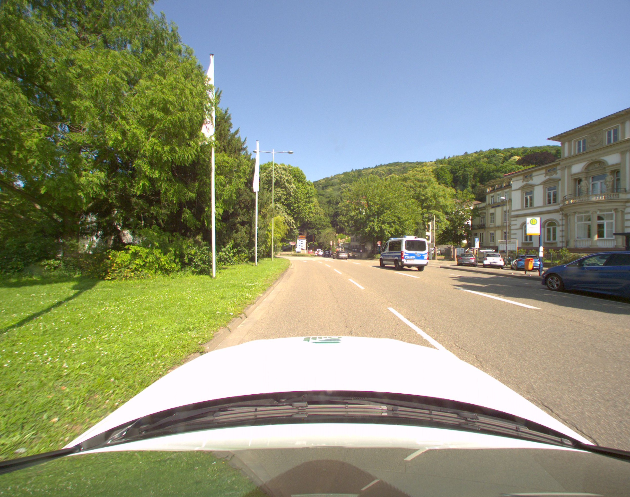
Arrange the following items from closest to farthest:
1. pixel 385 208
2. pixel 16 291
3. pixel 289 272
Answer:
pixel 16 291, pixel 289 272, pixel 385 208

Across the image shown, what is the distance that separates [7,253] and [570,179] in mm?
43584

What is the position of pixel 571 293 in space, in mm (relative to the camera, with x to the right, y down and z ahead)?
(9004, 1619, 8410)

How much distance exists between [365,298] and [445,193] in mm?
54147

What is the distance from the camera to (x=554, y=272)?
9.07 m

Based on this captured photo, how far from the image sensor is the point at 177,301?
5.97m

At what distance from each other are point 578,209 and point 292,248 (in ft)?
218

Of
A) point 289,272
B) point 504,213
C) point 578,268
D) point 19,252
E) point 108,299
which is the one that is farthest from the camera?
point 504,213

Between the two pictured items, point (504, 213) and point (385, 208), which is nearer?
point (385, 208)

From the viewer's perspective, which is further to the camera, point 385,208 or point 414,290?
point 385,208

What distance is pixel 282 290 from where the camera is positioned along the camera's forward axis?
28.4 ft

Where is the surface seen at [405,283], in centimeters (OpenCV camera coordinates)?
(371, 154, 1011)

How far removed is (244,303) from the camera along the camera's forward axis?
6062 mm

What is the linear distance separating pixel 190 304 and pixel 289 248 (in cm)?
7453

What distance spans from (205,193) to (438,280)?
1213 centimetres

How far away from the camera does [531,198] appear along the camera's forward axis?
108 ft

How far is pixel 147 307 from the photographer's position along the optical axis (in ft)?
17.7

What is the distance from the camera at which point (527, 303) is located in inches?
250

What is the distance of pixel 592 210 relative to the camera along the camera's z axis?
2292 centimetres

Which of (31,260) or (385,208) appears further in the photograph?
(385,208)

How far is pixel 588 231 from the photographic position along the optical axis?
24.8 m

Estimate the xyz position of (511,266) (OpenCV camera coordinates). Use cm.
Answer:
(2021, 199, 2481)

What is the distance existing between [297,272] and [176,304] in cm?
1059
